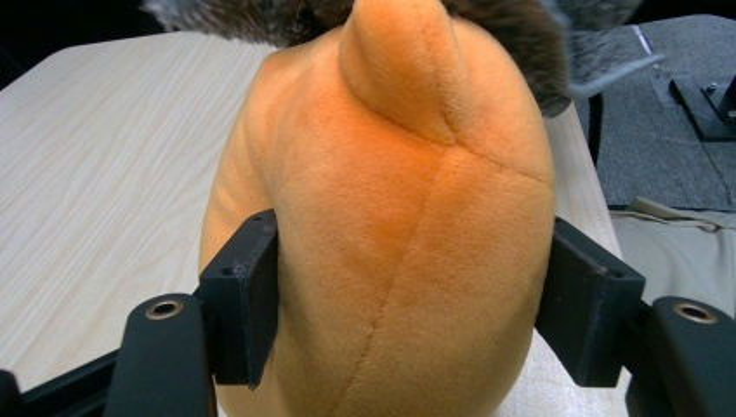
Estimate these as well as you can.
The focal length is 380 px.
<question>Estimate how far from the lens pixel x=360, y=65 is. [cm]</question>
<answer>Around 6.7 centimeters</answer>
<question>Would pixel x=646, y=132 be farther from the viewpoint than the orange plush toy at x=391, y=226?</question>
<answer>Yep</answer>
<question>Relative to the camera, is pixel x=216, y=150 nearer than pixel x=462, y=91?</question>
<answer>Nope</answer>
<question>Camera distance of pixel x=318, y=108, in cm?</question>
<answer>Around 7.3 centimeters</answer>
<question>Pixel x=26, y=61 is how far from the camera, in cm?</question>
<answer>Around 111.7 centimeters</answer>
